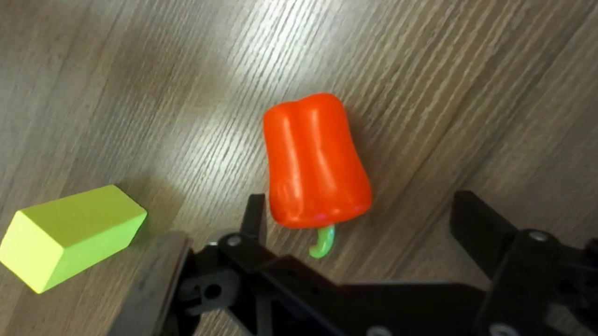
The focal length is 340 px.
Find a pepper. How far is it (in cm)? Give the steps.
Position in the image: (317, 164)
Edges: (287, 102), (333, 236)
Span in the image = √((333 − 287)² + (236 − 102)²) = 142 px
Real span ≈ 6.7 cm
Depth = focal length × real span / span in the image = 340 × 6.7 / 142 = 16.0 cm
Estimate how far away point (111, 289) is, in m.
0.226
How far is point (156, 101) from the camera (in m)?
0.198
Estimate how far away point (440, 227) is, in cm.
17.6
